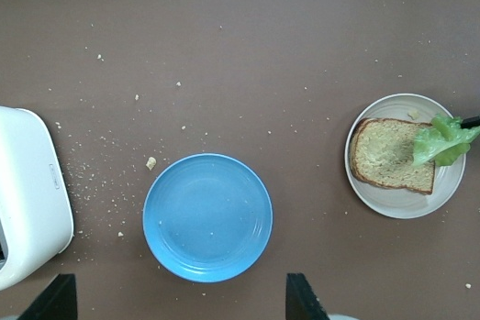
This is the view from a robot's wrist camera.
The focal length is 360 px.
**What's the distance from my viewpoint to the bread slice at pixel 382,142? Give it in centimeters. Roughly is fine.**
55

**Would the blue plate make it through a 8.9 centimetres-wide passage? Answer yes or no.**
No

